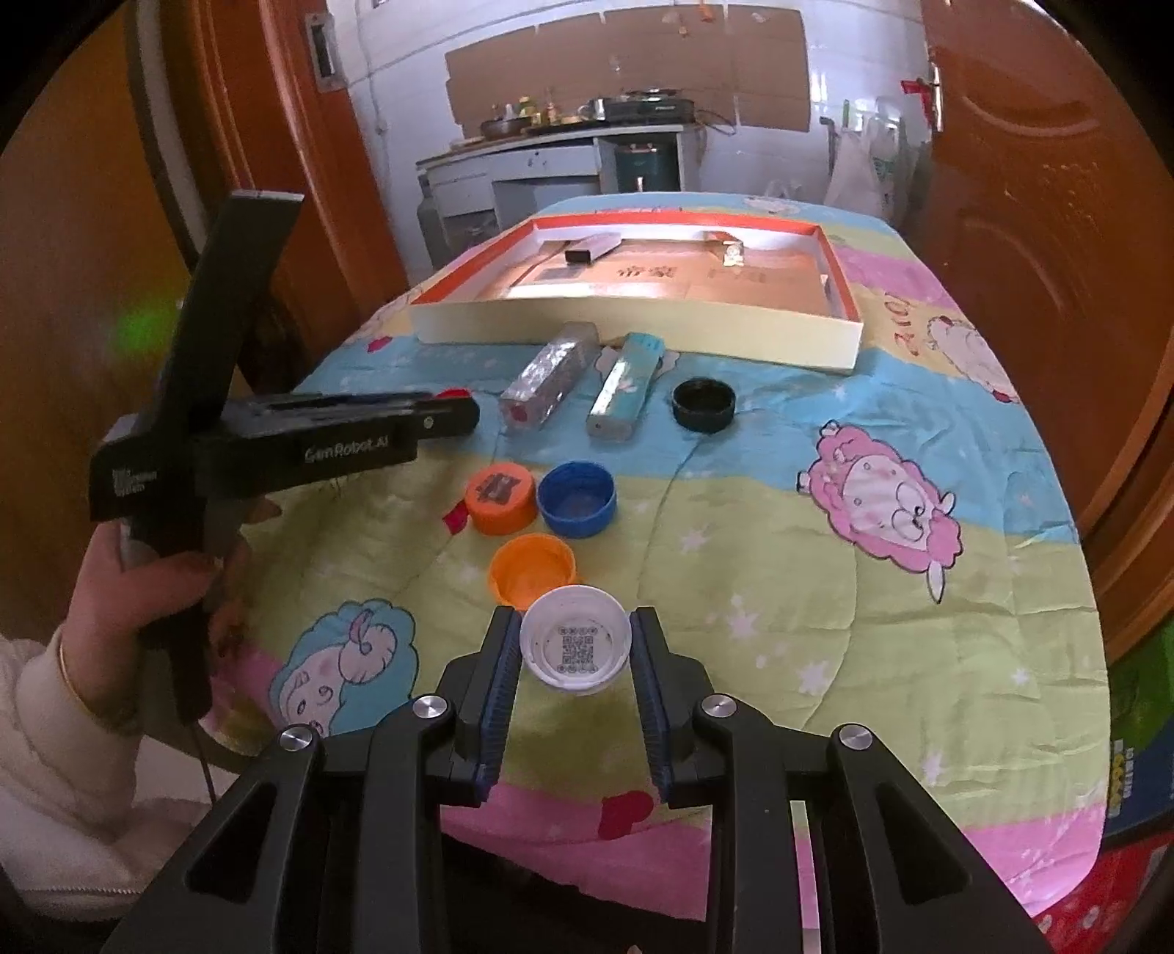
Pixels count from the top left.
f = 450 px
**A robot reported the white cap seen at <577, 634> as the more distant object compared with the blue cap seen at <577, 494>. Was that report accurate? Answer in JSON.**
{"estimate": "no"}

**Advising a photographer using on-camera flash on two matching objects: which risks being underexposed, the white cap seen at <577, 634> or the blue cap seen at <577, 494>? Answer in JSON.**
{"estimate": "the blue cap"}

